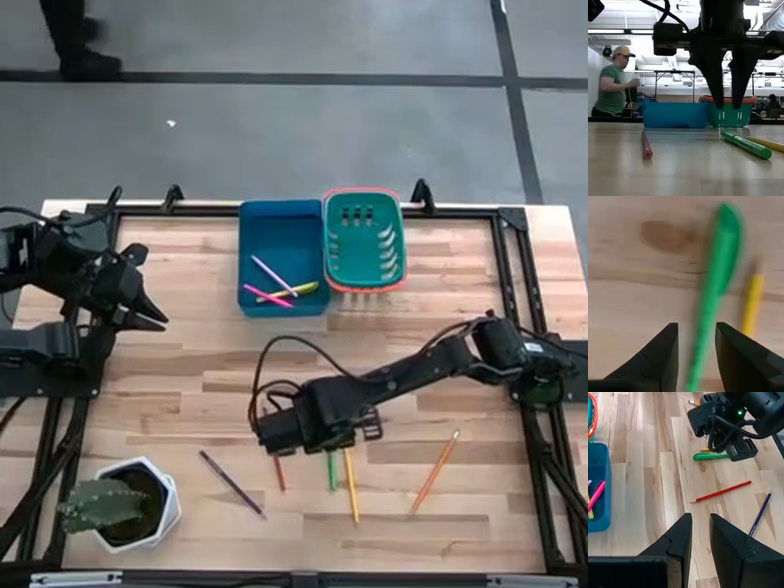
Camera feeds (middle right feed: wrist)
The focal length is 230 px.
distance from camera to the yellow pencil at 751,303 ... 14.7 cm
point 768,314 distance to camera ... 15.6 cm
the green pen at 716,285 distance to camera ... 13.6 cm
